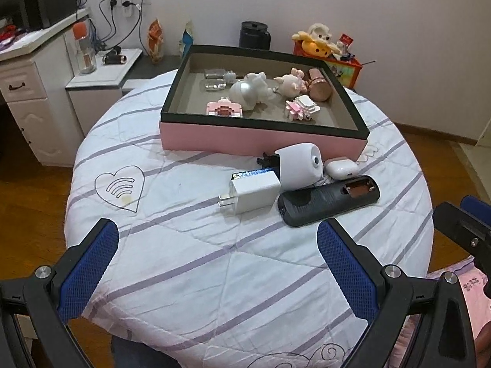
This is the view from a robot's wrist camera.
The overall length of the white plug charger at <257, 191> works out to 7.0 cm.
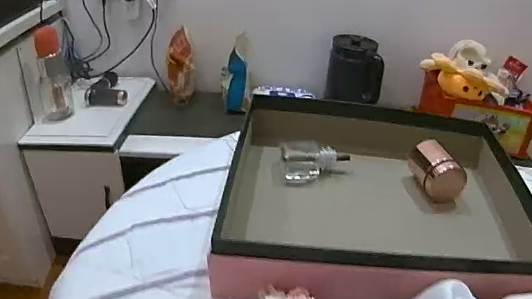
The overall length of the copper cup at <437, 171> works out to 6.7 cm.
